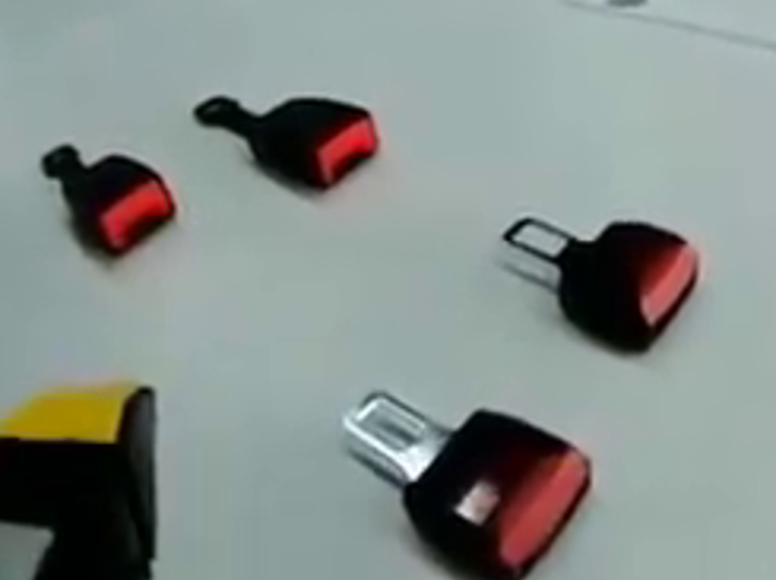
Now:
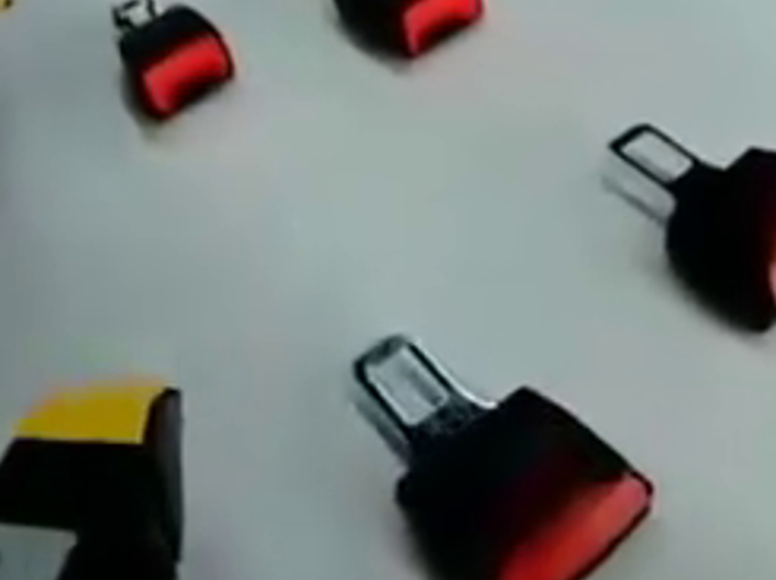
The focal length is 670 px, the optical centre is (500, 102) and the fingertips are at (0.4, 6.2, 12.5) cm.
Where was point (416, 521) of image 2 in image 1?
[418, 520]
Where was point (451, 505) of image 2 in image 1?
[449, 494]
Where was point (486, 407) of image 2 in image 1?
[454, 428]
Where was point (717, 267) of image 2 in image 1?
[600, 310]
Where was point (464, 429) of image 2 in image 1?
[441, 446]
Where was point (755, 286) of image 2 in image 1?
[632, 322]
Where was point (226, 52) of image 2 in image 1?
[167, 193]
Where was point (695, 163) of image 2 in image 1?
[570, 240]
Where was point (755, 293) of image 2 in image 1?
[633, 326]
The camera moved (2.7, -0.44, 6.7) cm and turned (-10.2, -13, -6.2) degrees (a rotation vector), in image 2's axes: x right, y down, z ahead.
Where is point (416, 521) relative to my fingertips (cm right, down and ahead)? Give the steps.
In image 1: (418, 520)
Lens distortion: large, but it has little effect on this depth
With the camera's turn undone = (418, 520) rotated by (10.2, 13, 6.2) degrees = (537, 365)
Parallax in y = 365 - 521 = -156 px
Pixels from centre = 365 - 102 = 263 px
Depth = (focal length * move down - pixels from centre * move ahead) / parallax = (670 * (-0.44) - 263 * 6.7) / (-156) = (-294.8 - 1762.1) / (-156) = -2056.9 / (-156) = 13.2 cm
Right of the camera ~ -1.9 cm
Down from the camera ~ 9.7 cm
From the fingertips = (right, down, depth) - fingertips = (-1.9, 9.7, 13.2) - (0.4, 6.2, 12.5) = (-2.3, 3.5, 0.7) cm
Between the fingers? no
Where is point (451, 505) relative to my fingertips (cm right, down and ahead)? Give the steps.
In image 1: (449, 494)
Lens distortion: large, but it has little effect on this depth
With the camera's turn undone = (449, 494) rotated by (10.2, 13, 6.2) degrees = (567, 349)
Parallax in y = 349 - 505 = -156 px
Pixels from centre = 349 - 102 = 247 px
Depth = (focal length * move down - pixels from centre * move ahead) / parallax = (670 * (-0.44) - 247 * 6.7) / (-156) = (-294.8 - 1654.9) / (-156) = -1949.7 / (-156) = 12.5 cm
Right of the camera ~ -1.1 cm
Down from the camera ~ 8.7 cm
From the fingertips = (right, down, depth) - fingertips = (-1.1, 8.7, 12.5) - (0.4, 6.2, 12.5) = (-1.5, 2.5, 0.0) cm
Between the fingers? no
